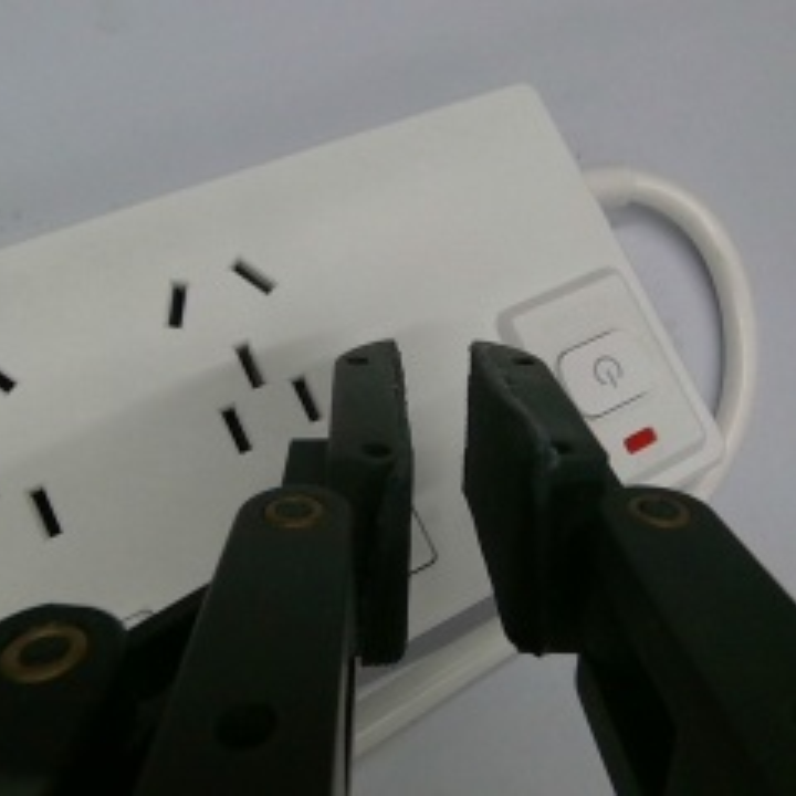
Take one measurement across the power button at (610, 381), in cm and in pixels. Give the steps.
Actual size ≈ 1.3 cm
Edges: (591, 342), (622, 404)
Size in pixels = √((622 − 591)² + (404 − 342)²) = 69 px
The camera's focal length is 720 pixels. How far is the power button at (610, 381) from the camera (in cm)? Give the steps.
Distance = focal length × actual size / size in pixels = 720 × 1.3 / 69 = 13.6 cm
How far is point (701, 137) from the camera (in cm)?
18.0
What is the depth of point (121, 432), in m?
0.112
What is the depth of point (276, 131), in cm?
15.6
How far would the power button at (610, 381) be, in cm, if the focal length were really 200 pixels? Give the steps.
Distance = focal length × actual size / size in pixels = 200 × 1.3 / 69 = 3.8 cm
